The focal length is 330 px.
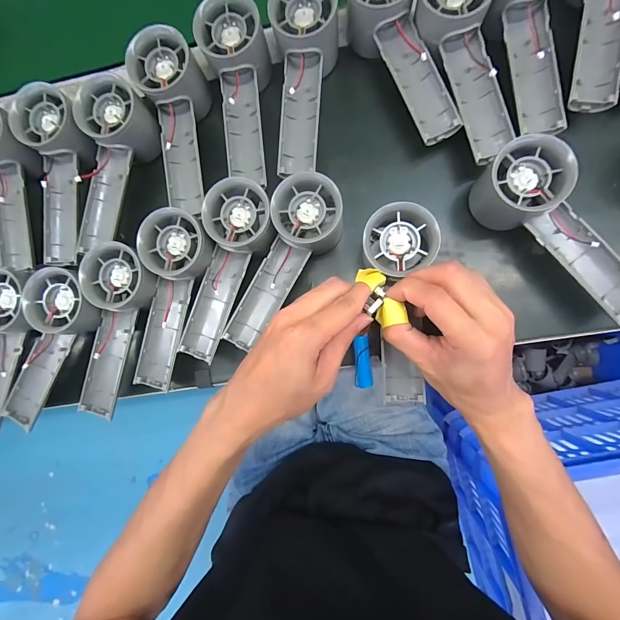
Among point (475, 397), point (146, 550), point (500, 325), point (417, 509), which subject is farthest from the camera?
point (417, 509)

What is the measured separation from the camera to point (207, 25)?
282 mm

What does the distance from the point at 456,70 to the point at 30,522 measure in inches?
61.68

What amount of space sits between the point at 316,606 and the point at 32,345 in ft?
1.122

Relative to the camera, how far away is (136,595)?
0.265 meters

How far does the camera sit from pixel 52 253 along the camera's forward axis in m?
0.319

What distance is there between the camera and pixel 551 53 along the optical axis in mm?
262

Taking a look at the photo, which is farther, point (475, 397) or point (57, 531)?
point (57, 531)

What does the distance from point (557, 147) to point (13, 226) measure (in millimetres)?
482

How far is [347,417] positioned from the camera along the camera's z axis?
455 mm

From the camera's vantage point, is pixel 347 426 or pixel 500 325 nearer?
pixel 500 325

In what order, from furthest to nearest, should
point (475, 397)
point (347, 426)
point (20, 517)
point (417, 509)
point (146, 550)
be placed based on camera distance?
point (20, 517) > point (347, 426) > point (417, 509) > point (146, 550) > point (475, 397)

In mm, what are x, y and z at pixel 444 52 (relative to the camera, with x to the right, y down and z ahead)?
(114, -218, 276)

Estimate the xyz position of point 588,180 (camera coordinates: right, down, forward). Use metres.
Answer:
(0.245, -0.114, 0.288)

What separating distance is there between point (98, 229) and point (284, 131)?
0.203 meters

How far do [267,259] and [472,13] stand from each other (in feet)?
0.822

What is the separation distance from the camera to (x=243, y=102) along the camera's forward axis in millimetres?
304

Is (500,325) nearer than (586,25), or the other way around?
(500,325)

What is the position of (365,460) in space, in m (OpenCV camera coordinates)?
(0.071, 0.192, 0.417)

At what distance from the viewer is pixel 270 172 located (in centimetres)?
29.6

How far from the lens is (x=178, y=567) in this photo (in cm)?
28.3

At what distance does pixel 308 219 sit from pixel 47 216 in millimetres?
258

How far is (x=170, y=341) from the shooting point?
1.026 feet
